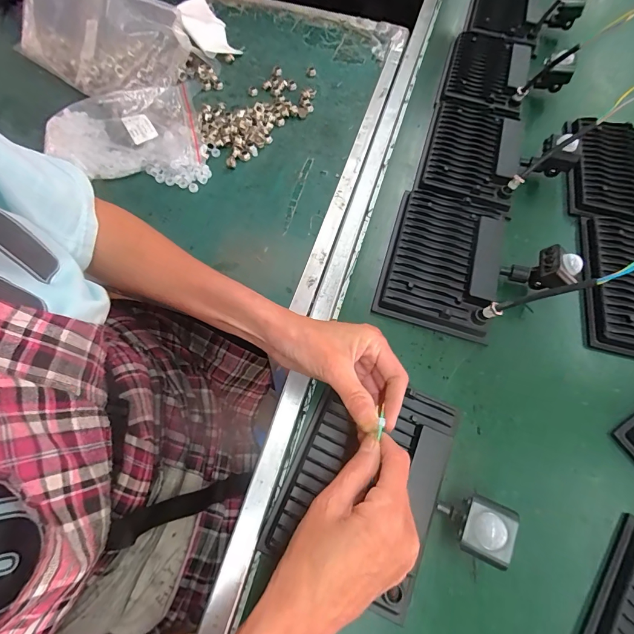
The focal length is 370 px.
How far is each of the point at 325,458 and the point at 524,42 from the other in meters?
0.711

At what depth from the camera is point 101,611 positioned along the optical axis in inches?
12.73

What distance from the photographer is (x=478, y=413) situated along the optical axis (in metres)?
0.367

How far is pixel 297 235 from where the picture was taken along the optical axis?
437 millimetres

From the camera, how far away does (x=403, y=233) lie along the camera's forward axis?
1.423ft

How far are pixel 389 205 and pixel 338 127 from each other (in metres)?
0.148

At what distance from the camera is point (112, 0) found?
477mm

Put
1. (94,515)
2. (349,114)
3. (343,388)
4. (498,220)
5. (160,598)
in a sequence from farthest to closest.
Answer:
(349,114) → (498,220) → (160,598) → (343,388) → (94,515)

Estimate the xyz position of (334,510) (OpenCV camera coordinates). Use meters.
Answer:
(0.011, 0.118, 0.224)

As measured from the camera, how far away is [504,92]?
21.31 inches

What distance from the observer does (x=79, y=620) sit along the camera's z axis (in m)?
0.313

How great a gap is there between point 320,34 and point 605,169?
485 millimetres

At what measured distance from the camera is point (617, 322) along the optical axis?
39.3cm

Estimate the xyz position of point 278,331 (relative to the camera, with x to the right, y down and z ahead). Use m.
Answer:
(-0.031, 0.012, 0.295)

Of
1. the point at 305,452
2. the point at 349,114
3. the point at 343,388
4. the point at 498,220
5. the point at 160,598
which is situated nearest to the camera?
the point at 343,388

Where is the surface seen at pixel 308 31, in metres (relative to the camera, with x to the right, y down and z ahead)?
(-0.014, -0.484, 0.619)

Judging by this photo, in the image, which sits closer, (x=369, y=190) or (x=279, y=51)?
(x=369, y=190)

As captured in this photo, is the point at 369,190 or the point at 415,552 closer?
the point at 415,552

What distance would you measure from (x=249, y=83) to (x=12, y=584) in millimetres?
610

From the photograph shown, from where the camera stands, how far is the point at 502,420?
0.365 metres

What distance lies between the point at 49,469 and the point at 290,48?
0.664 meters

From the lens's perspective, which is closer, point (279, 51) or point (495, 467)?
point (495, 467)

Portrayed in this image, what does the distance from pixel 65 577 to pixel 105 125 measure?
49.7 cm
